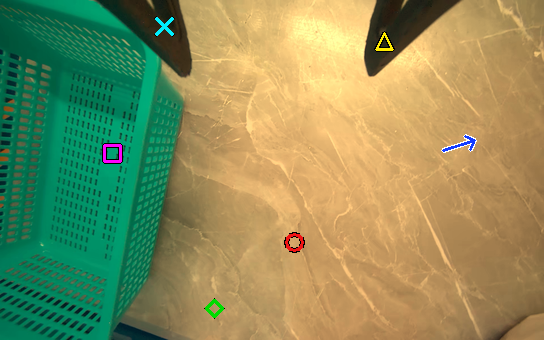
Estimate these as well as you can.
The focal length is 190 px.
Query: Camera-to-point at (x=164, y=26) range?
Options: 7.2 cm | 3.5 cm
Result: 7.2 cm
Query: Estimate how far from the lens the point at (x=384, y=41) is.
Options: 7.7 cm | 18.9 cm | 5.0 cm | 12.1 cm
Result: 7.7 cm
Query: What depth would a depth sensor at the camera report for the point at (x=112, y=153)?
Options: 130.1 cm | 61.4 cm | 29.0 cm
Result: 29.0 cm
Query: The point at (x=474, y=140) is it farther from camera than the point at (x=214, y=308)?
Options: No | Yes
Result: No
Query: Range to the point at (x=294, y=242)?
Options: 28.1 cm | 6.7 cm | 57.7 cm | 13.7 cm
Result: 28.1 cm
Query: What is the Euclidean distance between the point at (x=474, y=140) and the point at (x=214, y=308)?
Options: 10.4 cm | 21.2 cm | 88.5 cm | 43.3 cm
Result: 43.3 cm
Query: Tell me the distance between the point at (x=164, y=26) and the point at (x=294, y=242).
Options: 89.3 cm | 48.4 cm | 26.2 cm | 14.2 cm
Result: 26.2 cm
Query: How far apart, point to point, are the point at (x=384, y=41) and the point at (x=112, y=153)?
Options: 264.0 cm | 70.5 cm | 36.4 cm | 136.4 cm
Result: 36.4 cm
